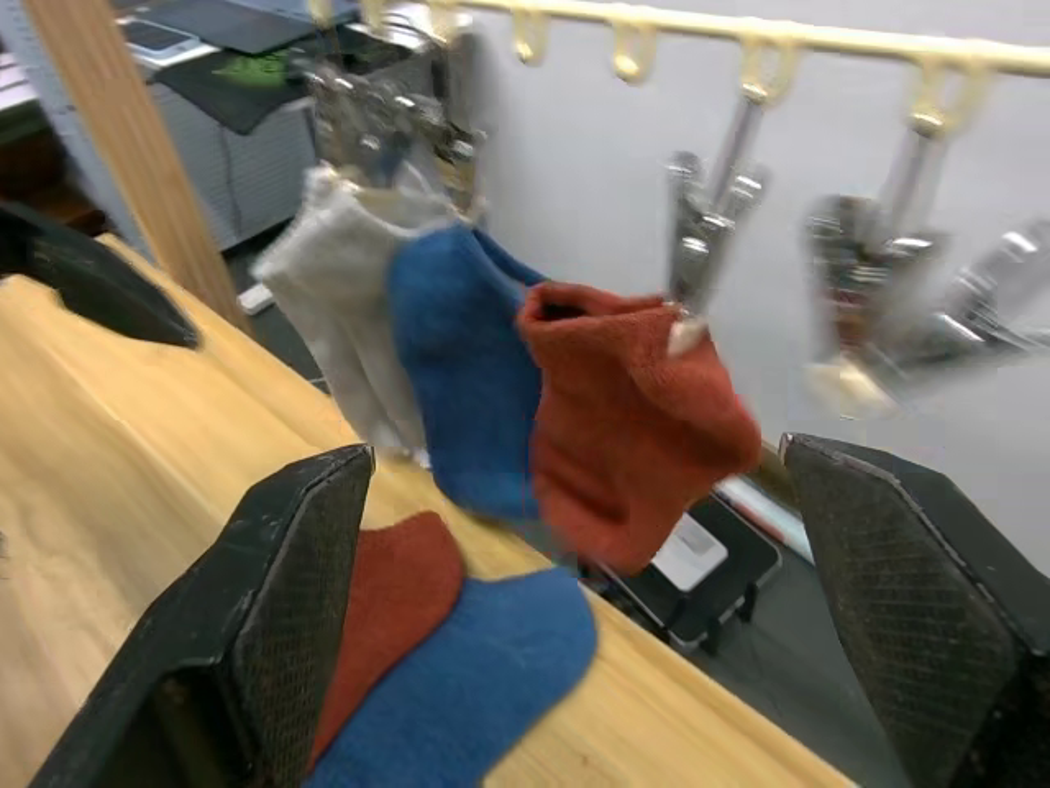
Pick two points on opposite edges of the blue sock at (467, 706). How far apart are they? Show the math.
Real size: about 6.5 cm
Opposite edges: (409, 655), (513, 746)
Size in pixels = sqrt((513 - 409)^2 + (746 - 655)^2) = 138 px
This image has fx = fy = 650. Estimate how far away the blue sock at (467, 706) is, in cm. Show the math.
Depth = focal length * real size / size in pixels = 650 * 6.5 / 138 = 30.6 cm
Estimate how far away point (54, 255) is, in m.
0.20
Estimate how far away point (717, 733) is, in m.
0.30
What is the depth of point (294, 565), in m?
0.07
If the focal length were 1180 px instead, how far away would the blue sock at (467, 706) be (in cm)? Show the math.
Depth = focal length * real size / size in pixels = 1180 * 6.5 / 138 = 55.6 cm
